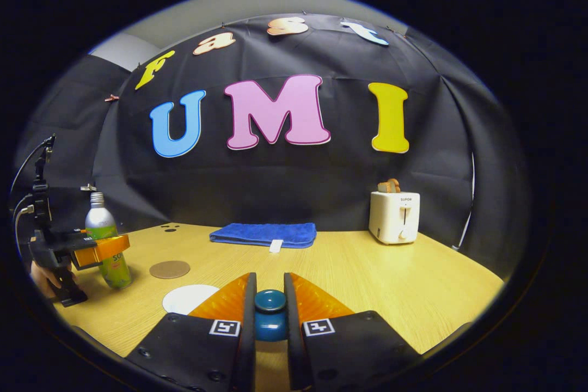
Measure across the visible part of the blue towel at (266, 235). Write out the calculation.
Real size ≈ 35.8 cm
Opposite edges: (209, 236), (315, 235)
Size in pixels = √((315 − 209)² + (236 − 235)²) = 106 px
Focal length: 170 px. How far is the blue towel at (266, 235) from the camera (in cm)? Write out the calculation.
Depth = focal length × real size / size in pixels = 170 × 35.8 / 106 = 57.4 cm
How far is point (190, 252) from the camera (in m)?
0.445
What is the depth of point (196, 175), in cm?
70.0
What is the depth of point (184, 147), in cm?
65.5
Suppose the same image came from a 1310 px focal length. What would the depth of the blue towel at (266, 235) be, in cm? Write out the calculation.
Depth = focal length × real size / size in pixels = 1310 × 35.8 / 106 = 442.4 cm
